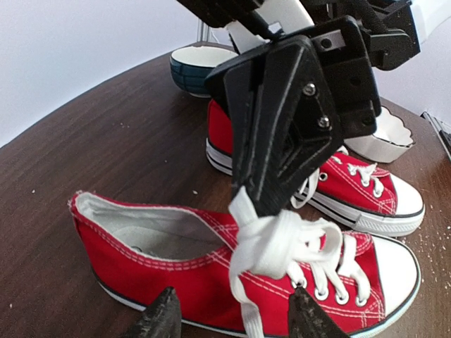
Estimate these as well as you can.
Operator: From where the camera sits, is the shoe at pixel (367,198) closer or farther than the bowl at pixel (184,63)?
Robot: Closer.
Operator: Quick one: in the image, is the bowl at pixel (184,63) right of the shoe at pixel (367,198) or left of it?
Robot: Left.
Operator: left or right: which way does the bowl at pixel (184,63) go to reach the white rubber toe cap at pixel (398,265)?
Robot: Right.
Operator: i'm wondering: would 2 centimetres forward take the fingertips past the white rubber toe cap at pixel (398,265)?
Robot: No.
